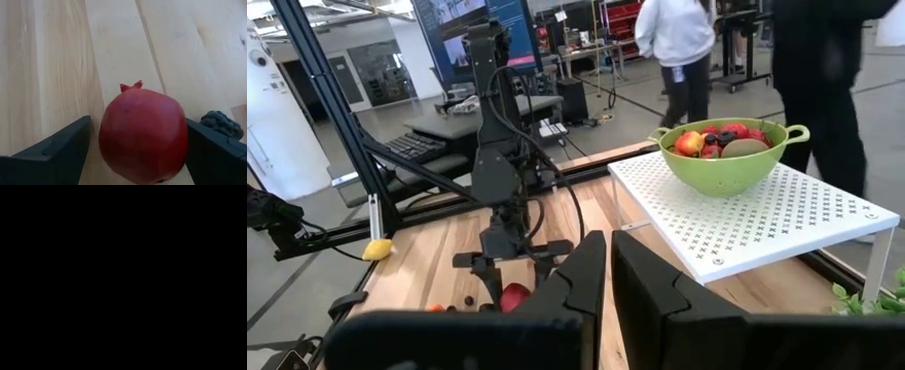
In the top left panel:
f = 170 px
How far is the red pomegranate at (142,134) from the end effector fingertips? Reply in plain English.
The red pomegranate at (142,134) sits 1.7 in from the gripper's fingertips.
